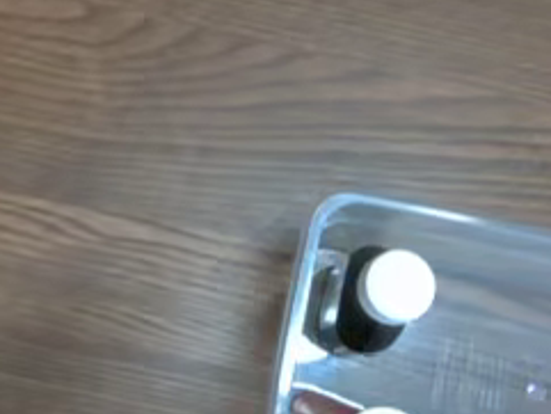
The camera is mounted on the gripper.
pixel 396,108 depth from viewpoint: 18in
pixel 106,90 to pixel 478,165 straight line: 9in
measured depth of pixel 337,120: 18in
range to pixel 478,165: 18in
